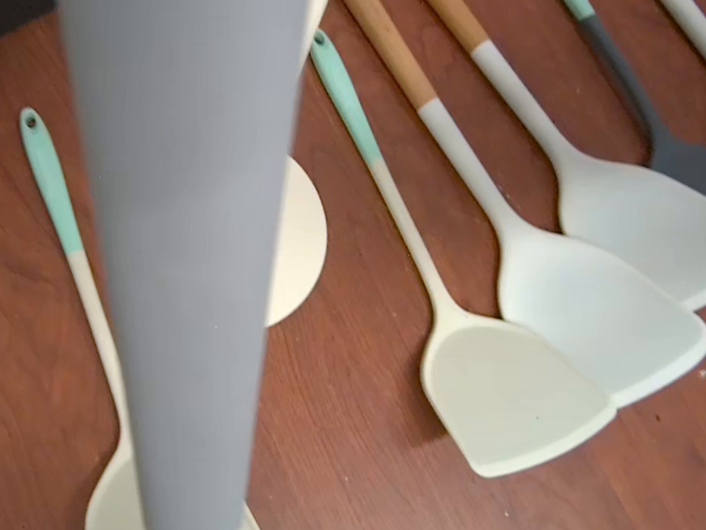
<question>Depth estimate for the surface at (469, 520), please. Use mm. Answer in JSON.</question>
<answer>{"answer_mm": 379}</answer>
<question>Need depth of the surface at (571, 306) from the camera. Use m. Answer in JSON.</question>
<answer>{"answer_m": 0.418}</answer>
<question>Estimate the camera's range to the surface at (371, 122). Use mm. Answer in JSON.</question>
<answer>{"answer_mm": 429}</answer>
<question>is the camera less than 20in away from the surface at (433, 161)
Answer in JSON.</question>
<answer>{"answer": true}</answer>
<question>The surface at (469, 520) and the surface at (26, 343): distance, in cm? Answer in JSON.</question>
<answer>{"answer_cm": 30.0}</answer>
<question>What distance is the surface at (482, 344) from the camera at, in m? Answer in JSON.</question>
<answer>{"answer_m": 0.398}</answer>
